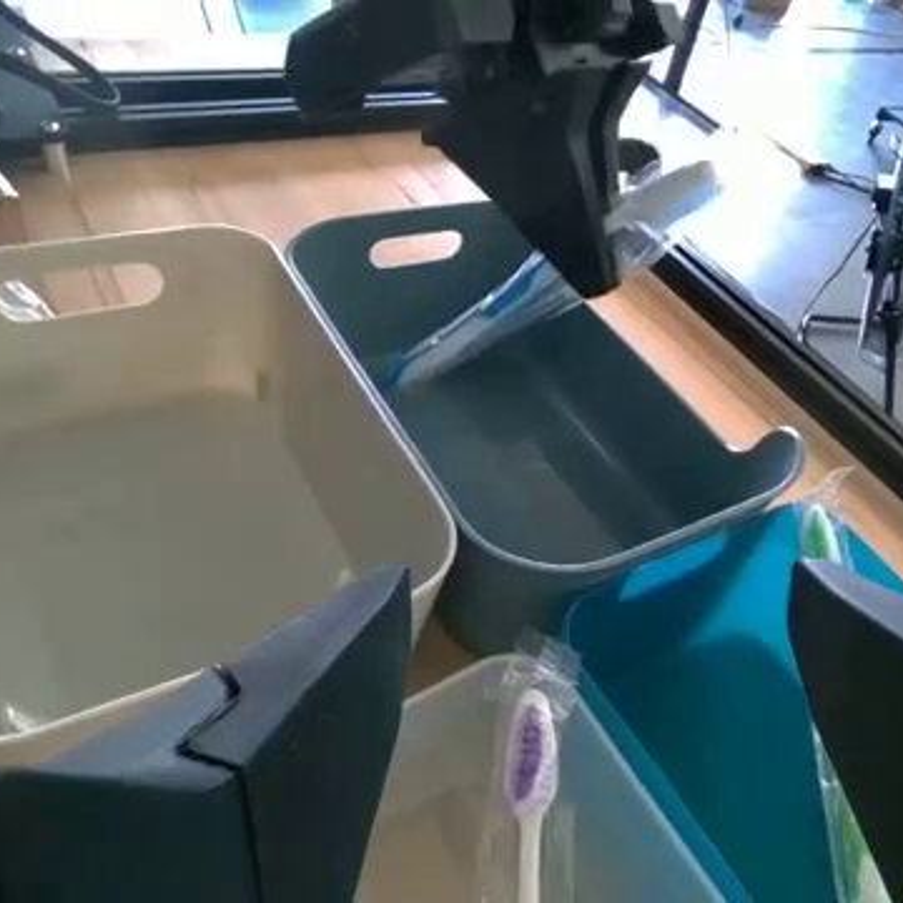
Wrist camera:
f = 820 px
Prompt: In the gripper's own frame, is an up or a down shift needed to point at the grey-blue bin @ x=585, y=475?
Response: down

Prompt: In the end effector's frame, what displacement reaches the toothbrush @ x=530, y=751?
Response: left: 1.3 centimeters, down: 9.0 centimeters, forward: 7.3 centimeters

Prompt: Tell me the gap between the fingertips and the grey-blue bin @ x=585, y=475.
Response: 26.4 centimeters

